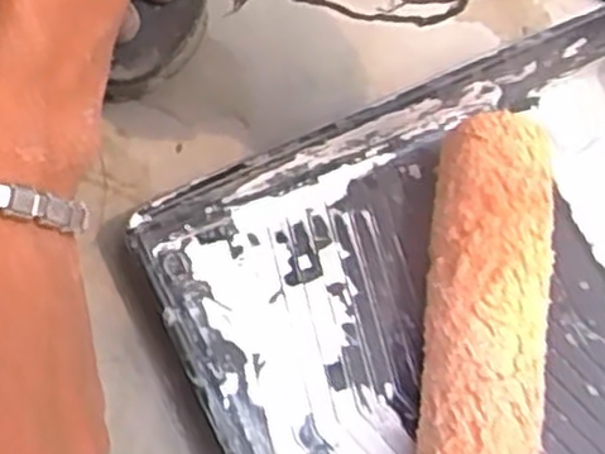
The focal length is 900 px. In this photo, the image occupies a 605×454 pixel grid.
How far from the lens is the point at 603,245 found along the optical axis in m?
0.56

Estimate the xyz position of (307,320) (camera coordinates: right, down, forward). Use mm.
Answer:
(2, 50, 493)

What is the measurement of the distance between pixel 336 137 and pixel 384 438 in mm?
161

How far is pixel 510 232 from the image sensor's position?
0.48 m

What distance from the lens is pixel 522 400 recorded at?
450 millimetres

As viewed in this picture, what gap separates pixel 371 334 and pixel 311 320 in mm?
33

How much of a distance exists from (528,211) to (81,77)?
302 millimetres

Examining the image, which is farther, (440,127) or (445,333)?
(440,127)

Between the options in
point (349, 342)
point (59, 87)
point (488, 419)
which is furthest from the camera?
point (349, 342)

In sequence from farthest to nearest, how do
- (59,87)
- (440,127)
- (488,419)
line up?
(440,127), (488,419), (59,87)

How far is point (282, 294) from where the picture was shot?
0.49 meters

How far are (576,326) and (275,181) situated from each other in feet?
0.60

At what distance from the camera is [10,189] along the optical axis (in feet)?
0.73

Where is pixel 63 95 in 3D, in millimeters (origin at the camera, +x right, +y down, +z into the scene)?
(-65, -36, 238)

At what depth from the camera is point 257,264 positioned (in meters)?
0.50

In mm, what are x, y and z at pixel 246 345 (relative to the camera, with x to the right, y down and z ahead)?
(-30, 63, 478)

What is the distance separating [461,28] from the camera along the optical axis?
624 millimetres

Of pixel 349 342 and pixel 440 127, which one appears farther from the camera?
pixel 440 127

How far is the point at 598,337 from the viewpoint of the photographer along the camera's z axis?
0.53 meters

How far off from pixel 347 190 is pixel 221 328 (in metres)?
0.11

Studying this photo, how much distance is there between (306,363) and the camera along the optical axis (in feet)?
1.58

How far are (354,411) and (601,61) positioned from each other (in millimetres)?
291

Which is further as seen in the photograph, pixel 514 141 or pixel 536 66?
pixel 536 66
